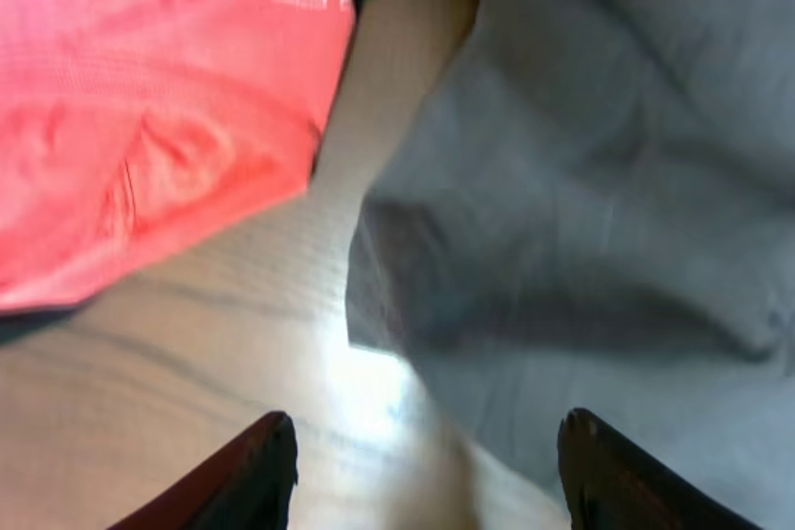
Fingertips to the red T-shirt at (140, 109): how far? 0.173 m
